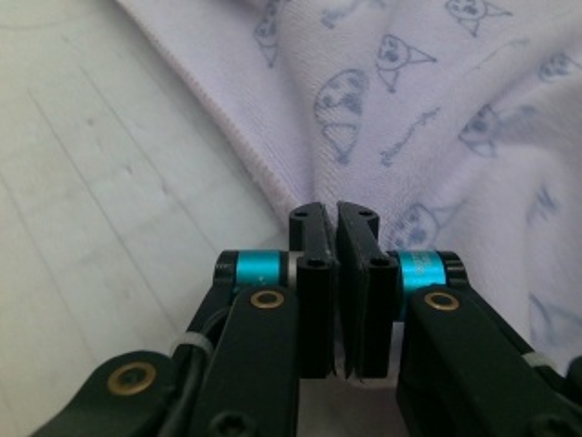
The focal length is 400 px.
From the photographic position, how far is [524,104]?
5.86 inches

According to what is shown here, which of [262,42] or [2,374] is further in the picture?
[262,42]

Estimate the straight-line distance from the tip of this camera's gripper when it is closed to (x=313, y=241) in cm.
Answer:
3.1

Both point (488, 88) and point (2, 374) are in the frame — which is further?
point (488, 88)

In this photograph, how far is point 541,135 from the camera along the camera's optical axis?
14.0 centimetres

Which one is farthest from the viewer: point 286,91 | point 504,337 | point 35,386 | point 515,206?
point 286,91

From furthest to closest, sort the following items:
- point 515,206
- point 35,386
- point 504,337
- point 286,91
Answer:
point 286,91 > point 515,206 > point 35,386 > point 504,337

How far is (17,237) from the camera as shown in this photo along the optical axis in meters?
0.112

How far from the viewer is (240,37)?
6.28 inches

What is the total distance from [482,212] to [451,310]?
5.4 centimetres

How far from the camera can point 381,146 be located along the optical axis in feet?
0.406

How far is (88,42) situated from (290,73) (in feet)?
0.269

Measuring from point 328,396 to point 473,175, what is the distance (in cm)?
8.0

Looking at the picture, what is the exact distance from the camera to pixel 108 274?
0.109 m

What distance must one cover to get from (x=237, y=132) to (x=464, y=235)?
7.3 cm

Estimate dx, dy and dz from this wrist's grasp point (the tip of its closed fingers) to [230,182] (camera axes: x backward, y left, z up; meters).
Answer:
(-0.013, 0.029, 0.019)

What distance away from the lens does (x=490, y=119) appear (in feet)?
0.473

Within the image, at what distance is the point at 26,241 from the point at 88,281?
23 mm

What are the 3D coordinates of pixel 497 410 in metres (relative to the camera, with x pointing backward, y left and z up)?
(-0.049, -0.026, -0.024)

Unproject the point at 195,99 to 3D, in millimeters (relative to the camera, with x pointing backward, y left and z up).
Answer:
(-140, 34, 42)

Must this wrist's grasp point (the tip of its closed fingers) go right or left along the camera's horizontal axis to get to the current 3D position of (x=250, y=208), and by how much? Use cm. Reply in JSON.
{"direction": "left", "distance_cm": 2.2}

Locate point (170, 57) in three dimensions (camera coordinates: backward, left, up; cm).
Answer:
(-14.8, 4.5, 6.1)

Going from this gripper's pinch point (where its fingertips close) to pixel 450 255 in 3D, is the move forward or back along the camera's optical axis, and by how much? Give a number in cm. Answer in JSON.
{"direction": "back", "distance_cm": 3.1}

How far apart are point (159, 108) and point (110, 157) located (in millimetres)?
26

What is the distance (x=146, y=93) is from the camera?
0.143 metres

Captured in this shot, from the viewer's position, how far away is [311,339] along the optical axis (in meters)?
0.078

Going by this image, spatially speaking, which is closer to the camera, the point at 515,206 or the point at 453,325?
the point at 453,325
